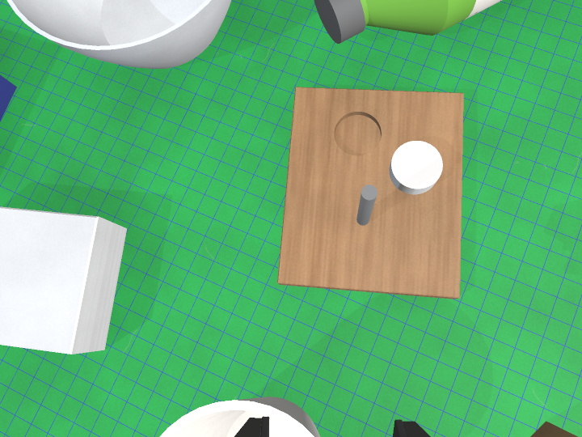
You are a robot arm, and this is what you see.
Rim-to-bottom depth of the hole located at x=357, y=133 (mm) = 4
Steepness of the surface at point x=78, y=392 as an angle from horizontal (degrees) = 0
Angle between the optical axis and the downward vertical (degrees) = 13
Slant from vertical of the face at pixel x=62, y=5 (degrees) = 24
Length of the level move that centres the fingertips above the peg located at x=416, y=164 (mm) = 103
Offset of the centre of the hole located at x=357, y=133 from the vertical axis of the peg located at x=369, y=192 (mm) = 44
